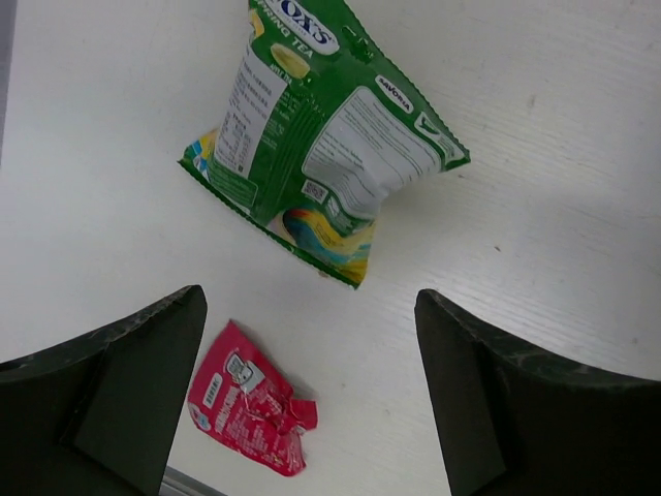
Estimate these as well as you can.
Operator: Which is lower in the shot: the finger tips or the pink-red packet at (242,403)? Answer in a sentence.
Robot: In the shot, the pink-red packet at (242,403) appears lower than the finger tips.
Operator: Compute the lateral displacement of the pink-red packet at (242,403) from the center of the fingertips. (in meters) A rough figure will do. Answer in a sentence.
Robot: The horizontal offset in the image from the tool tip to the pink-red packet at (242,403) is 0.05m left.
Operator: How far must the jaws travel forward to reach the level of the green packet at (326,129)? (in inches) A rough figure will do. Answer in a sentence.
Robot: Depth-wise, along the approach, the green packet at (326,129) lies in front of the fingers by 3in.
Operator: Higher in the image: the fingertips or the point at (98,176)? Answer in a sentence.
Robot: The point at (98,176) is higher in the image.
